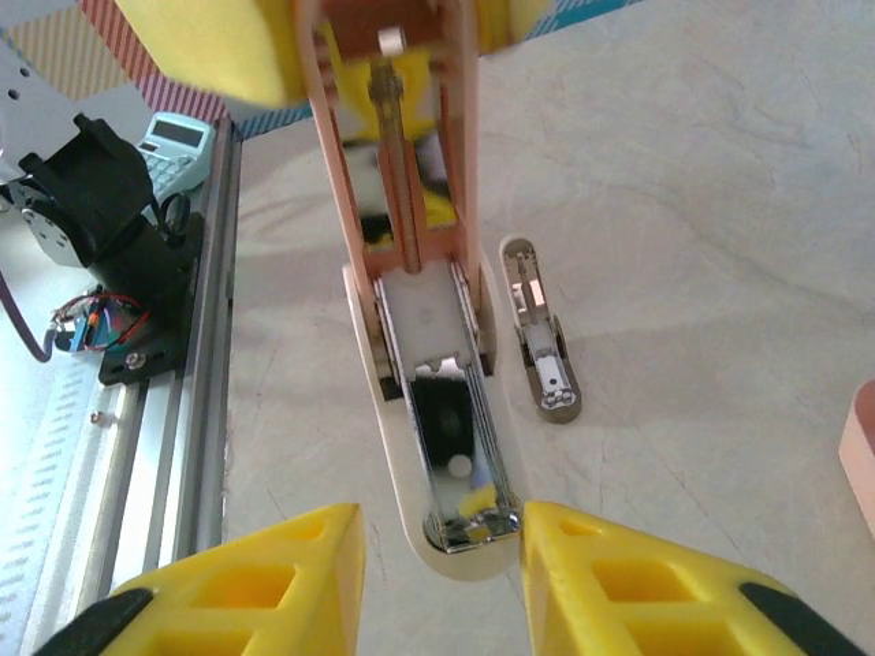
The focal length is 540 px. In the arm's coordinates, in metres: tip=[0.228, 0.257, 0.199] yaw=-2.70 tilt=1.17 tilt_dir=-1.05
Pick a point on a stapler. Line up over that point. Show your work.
Stapler: at (458, 451)
Where the gripper would land: (454, 560)
Offset right in the image ~ 0.004 m
Offset up in the image ~ 0.017 m
Image right, in the arm's axes = (cos(yaw), sin(yaw)) = (cos(-2.70), sin(-2.70)) = (-0.904, -0.427)
Image up, in the arm's axes = (-sin(yaw), cos(yaw)) = (0.427, -0.904)
Move = offset right * image right + offset up * image up = 0.004 * (-0.904, -0.427) + 0.017 * (0.427, -0.904) = (0.004, -0.017) m
Target = tip + move = (0.228, 0.257) + (0.004, -0.017) = (0.232, 0.240) m
Length of the move = sqrt(0.004**2 + (-0.017)**2) = 0.017 m
Lined up already (within 0.02 m)? 0.017 < 0.02, so yes
